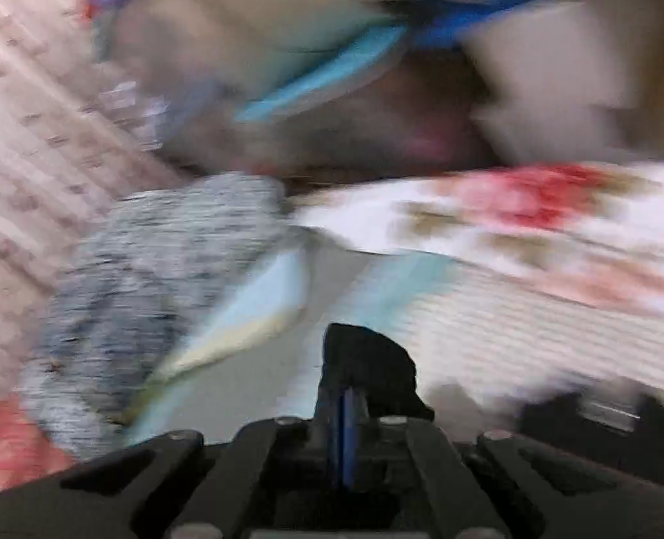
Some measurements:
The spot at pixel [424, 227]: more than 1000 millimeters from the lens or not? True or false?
False.
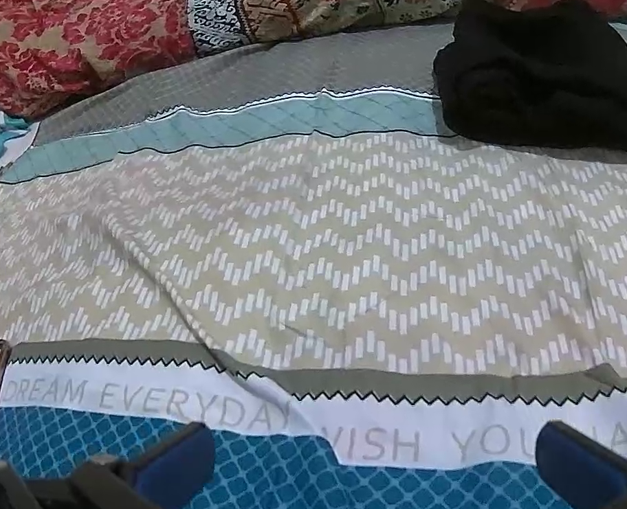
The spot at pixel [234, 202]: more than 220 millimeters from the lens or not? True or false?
True.
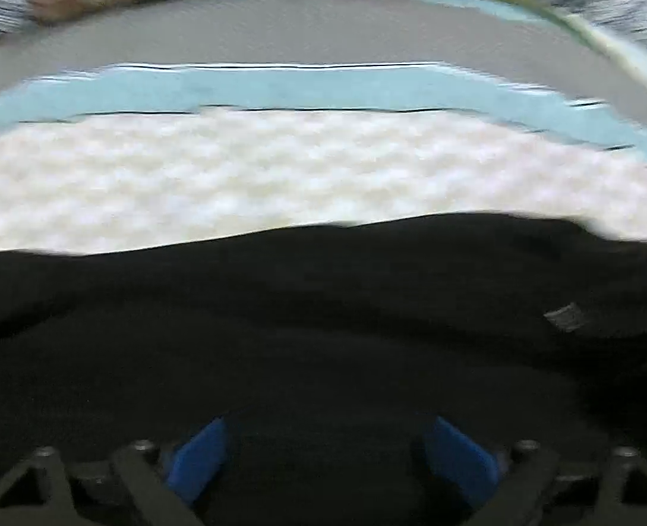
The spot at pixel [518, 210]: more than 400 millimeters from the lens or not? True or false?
False.
